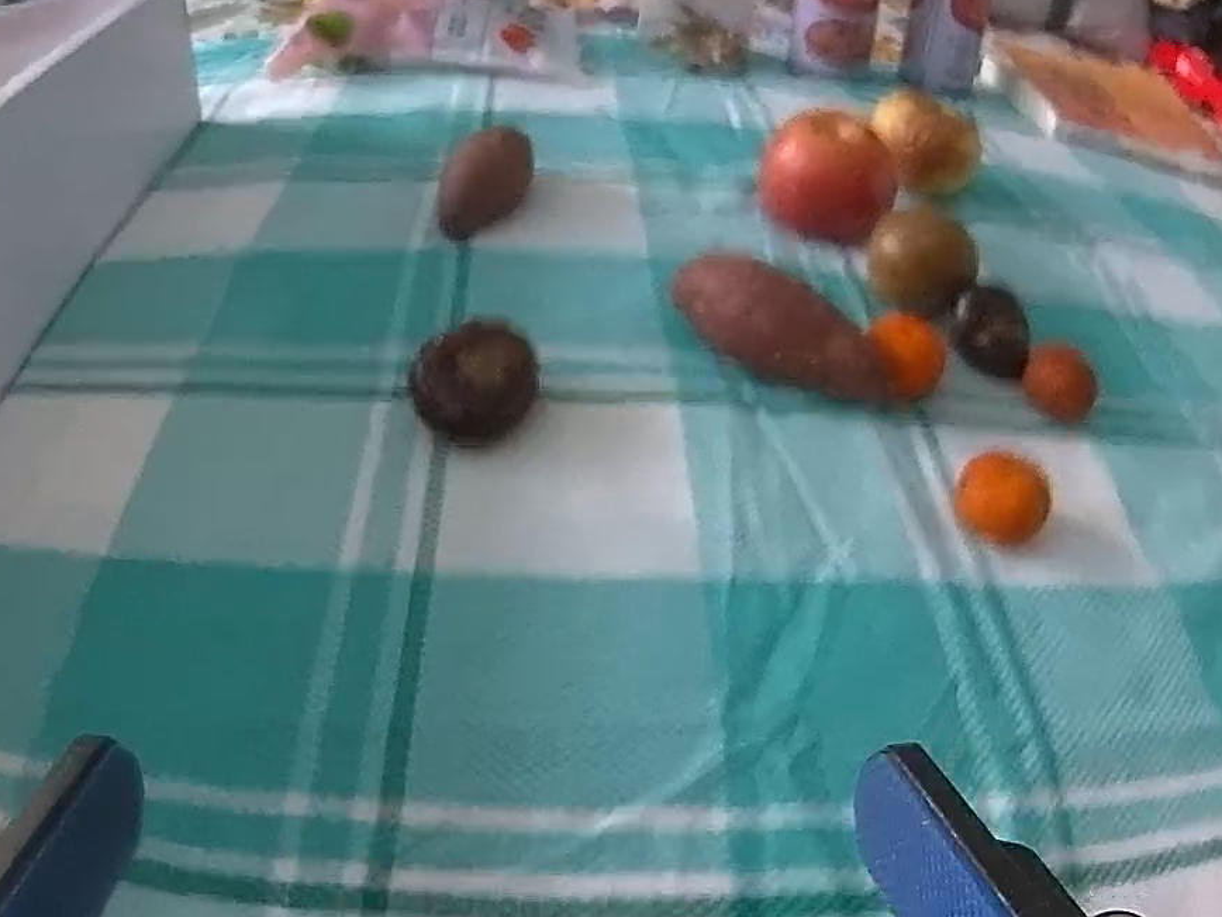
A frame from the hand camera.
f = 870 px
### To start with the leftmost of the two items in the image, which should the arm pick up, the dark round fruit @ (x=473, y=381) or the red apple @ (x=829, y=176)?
the dark round fruit

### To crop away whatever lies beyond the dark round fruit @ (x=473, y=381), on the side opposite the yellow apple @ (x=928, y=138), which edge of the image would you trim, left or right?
left

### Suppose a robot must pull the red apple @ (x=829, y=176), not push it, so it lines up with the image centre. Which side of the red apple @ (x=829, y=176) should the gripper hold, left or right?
left

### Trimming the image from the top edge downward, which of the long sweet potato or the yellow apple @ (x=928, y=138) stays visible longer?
the long sweet potato

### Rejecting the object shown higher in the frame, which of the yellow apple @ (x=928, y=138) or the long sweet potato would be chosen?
the long sweet potato

